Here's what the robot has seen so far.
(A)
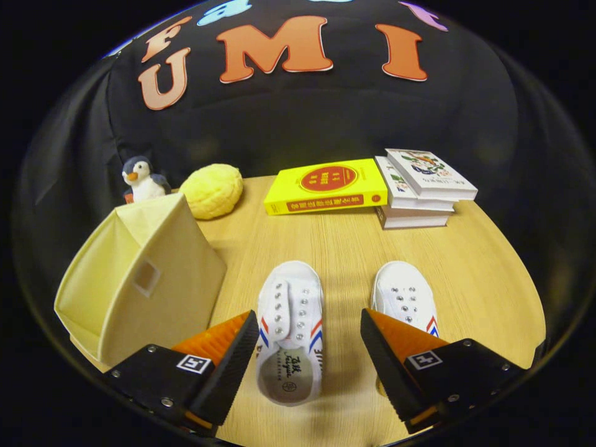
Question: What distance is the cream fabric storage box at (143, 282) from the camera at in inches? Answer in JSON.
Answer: {"estimate_in": 5.9}

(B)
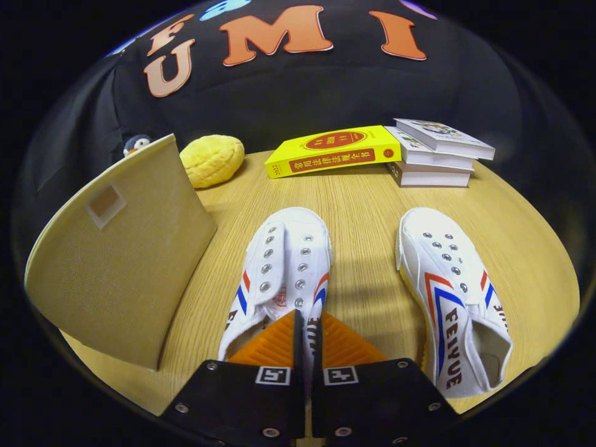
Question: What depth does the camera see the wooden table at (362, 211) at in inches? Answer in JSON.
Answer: {"estimate_in": 10.6}

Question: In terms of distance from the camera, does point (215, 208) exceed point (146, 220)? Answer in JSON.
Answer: {"estimate": true}

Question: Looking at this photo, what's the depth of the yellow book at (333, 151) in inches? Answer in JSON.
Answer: {"estimate_in": 13.1}

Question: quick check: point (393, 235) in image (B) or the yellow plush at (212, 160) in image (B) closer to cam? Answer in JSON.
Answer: {"estimate": "point (393, 235) in image (B)"}

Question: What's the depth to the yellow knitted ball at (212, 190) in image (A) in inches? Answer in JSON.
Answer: {"estimate_in": 16.1}

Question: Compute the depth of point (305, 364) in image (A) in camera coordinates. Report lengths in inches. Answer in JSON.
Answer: {"estimate_in": 5.8}

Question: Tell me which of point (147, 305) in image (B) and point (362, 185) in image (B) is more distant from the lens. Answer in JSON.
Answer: {"estimate": "point (362, 185) in image (B)"}

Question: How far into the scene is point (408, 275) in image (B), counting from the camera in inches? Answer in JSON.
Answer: {"estimate_in": 5.9}

